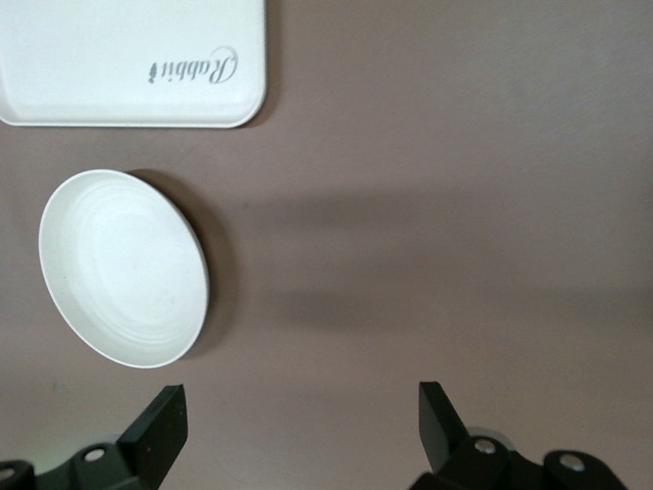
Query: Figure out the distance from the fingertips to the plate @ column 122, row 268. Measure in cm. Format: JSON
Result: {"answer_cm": 30.9}
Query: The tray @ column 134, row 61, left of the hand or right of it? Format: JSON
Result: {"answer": "left"}
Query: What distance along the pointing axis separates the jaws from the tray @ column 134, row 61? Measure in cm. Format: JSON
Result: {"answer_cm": 20.1}
